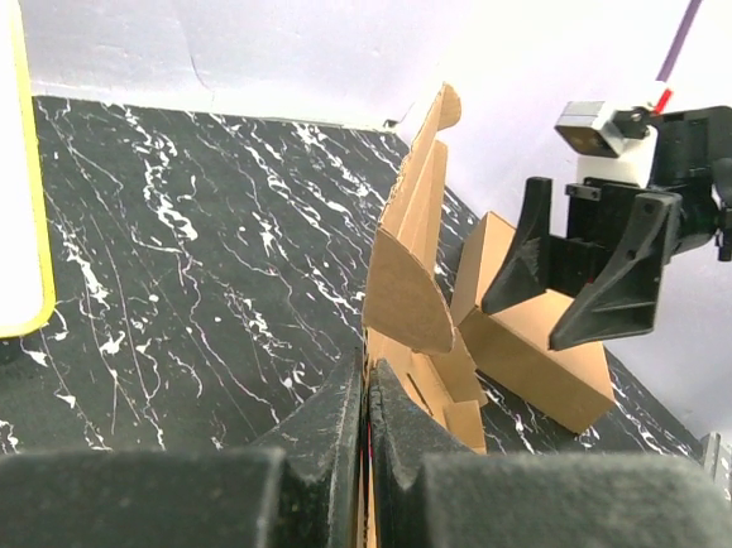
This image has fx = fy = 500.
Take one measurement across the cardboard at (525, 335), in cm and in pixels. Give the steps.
Real size ≈ 26.0 cm
Endpoints: (461, 254), (593, 421)
Size in the image = √((593 − 461)² + (421 − 254)²) = 213 px
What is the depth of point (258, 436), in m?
0.336
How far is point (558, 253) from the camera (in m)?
0.422
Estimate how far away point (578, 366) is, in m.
0.518
